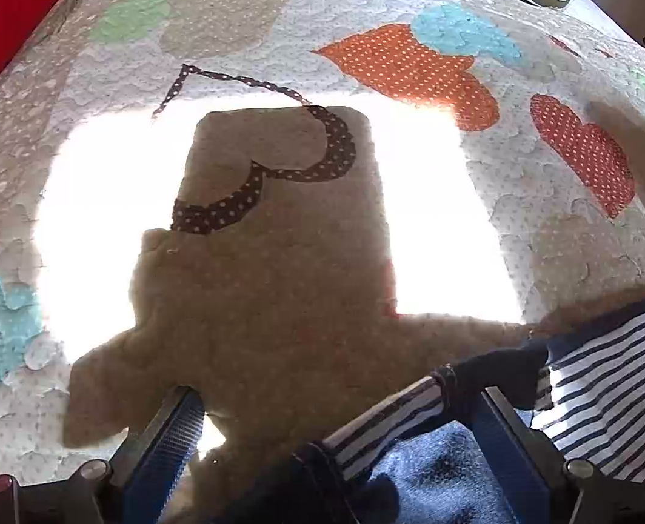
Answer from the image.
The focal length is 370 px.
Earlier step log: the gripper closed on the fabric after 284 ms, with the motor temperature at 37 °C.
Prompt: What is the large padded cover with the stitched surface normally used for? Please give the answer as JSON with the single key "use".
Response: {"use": "covering a bed and providing warmth"}

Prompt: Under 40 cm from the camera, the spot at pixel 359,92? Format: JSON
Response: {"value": true}

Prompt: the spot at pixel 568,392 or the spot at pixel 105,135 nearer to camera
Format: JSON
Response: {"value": "spot at pixel 568,392"}

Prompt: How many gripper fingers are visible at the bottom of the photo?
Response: Two fingers

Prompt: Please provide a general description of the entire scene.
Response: A pale quilted cover decorated with colourful hearts is spread out beneath the camera, with a bright patch of light and a large dark shadow falling across it. A dark blue fabric item with striped sections lies at the lower right. Two dark gripper fingers are visible along the bottom edge.

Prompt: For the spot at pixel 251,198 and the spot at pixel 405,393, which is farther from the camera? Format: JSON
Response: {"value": "spot at pixel 251,198"}

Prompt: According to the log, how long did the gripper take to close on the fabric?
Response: The gripper closed on the fabric after 284 ms.

